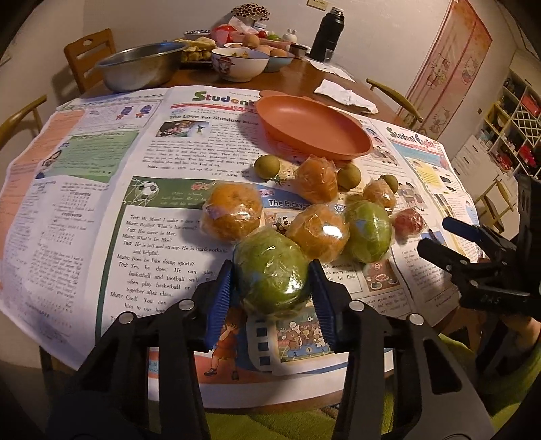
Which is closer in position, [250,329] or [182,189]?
[250,329]

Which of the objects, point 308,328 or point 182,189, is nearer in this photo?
point 308,328

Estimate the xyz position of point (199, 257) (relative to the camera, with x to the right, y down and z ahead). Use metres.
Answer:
(-0.048, 0.028, 0.135)

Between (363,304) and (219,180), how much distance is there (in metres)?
0.148

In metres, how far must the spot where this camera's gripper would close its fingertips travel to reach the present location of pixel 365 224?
0.076

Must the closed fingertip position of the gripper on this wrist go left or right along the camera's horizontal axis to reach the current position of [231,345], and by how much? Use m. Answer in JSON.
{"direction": "left", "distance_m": 0.022}

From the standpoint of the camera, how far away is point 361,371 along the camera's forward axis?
0.044 metres

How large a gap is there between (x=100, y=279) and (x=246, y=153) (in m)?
0.174

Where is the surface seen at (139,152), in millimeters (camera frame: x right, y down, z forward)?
(-134, -65, 177)

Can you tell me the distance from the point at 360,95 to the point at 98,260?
26.33 inches

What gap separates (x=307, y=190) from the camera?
164 millimetres

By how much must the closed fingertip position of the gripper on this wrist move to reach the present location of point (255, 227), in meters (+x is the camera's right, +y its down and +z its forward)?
(-0.009, -0.027, 0.002)

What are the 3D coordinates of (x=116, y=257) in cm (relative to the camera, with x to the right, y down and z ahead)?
(-11.0, 2.9, 11.7)

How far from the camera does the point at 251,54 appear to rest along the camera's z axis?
0.347 meters

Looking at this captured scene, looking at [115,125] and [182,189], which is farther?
[115,125]

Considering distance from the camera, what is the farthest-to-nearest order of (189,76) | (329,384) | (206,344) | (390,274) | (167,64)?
1. (189,76)
2. (167,64)
3. (390,274)
4. (329,384)
5. (206,344)

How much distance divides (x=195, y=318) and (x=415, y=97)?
207.9 centimetres

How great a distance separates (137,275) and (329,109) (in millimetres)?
314

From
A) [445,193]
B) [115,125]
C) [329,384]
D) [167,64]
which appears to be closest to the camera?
[329,384]

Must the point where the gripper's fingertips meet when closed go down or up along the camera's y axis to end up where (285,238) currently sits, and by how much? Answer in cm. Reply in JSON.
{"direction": "up", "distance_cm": 2.2}

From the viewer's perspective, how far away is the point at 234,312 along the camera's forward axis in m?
0.118

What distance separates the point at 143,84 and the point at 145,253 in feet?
0.990

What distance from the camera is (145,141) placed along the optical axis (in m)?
0.188

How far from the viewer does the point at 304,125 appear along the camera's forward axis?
0.262 m

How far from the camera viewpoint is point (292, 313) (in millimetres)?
103

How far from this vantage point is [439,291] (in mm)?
155

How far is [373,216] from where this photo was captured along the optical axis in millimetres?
142
